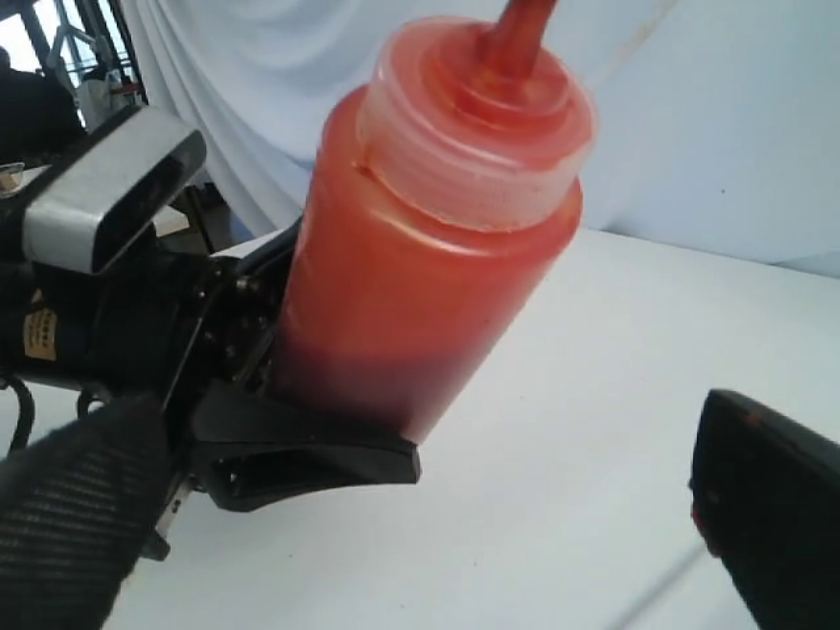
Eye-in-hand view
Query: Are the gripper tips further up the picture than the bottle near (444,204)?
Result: no
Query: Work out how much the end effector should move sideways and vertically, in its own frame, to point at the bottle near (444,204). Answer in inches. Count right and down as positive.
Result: [0.1, -1.8]
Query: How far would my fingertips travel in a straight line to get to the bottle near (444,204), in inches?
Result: 2.0
